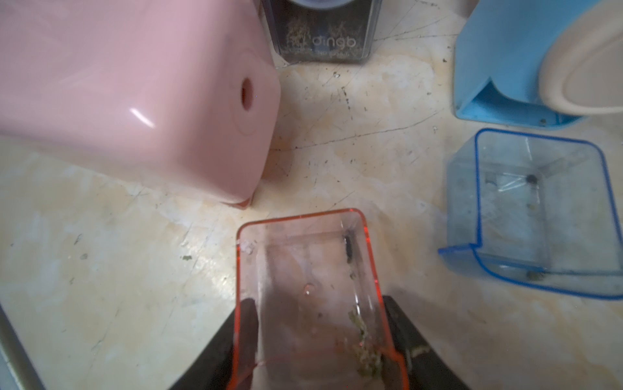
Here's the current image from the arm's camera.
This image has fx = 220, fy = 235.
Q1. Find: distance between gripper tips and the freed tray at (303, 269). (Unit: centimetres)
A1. 2.0cm

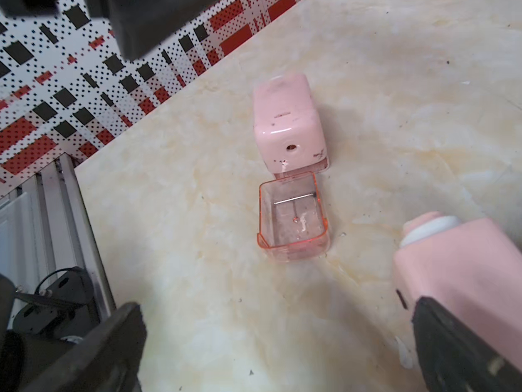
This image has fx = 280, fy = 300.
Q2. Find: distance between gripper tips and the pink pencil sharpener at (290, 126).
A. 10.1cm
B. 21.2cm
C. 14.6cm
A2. C.

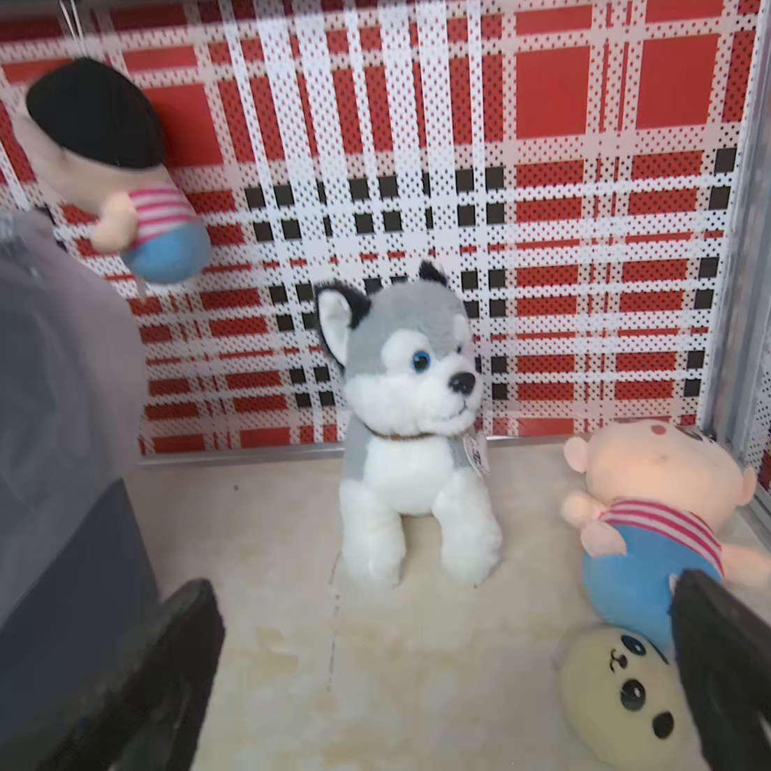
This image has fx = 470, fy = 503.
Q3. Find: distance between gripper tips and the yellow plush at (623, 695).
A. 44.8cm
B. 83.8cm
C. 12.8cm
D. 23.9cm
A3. D.

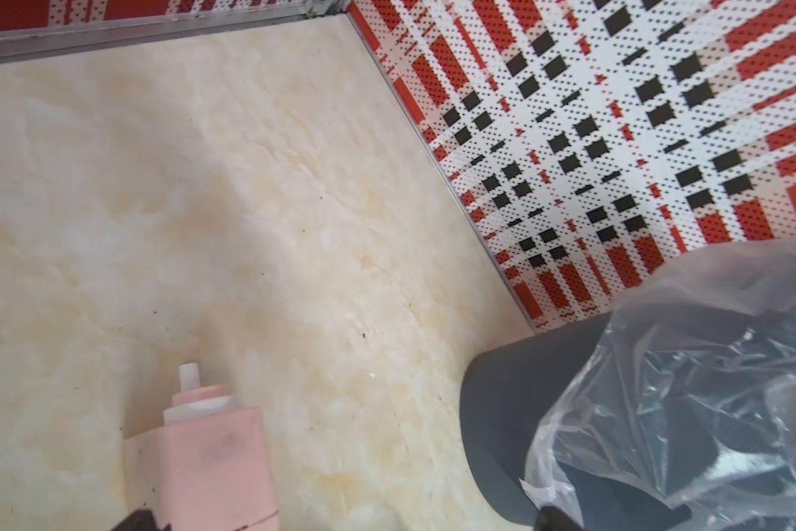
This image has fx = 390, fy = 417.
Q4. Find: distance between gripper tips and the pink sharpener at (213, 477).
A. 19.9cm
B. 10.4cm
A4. B.

